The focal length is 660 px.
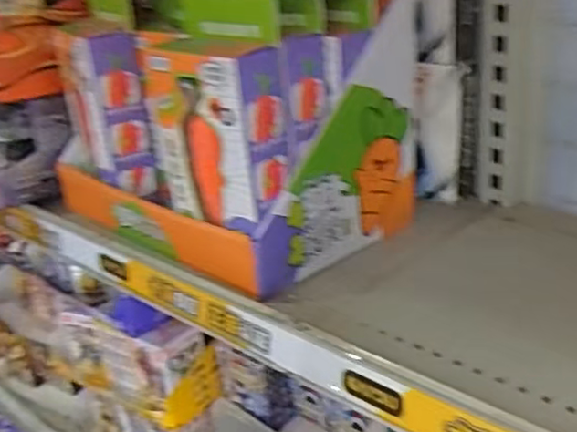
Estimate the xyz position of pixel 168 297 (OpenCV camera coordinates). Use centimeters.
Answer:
(-9.6, 6.6, 54.0)

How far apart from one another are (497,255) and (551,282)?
54 mm

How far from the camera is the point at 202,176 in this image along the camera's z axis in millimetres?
497

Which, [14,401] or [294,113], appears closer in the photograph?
[294,113]

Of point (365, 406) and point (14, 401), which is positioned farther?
point (14, 401)

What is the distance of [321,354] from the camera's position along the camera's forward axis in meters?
0.417

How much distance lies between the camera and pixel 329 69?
489 mm

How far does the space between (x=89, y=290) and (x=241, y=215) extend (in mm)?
388

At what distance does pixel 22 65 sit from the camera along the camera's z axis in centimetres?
66.1

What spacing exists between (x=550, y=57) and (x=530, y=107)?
45 millimetres

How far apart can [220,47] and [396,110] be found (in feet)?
0.503

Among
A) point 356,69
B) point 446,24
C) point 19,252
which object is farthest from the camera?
point 19,252

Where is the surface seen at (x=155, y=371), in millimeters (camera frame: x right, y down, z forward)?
(-148, 174, 747)

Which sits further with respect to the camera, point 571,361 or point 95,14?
point 95,14

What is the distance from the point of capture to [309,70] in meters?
0.481

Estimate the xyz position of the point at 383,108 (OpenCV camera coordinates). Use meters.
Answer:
(0.076, -0.085, 0.519)

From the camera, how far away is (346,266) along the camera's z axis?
0.516 m

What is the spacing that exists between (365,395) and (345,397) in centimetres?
1.9

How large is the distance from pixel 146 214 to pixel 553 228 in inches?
13.48

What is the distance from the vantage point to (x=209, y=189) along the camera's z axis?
1.635 feet

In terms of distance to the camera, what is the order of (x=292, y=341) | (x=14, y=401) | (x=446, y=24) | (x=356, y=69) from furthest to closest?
(x=14, y=401), (x=446, y=24), (x=356, y=69), (x=292, y=341)

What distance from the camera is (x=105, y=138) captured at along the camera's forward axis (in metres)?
0.597

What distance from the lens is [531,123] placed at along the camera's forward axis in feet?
1.906
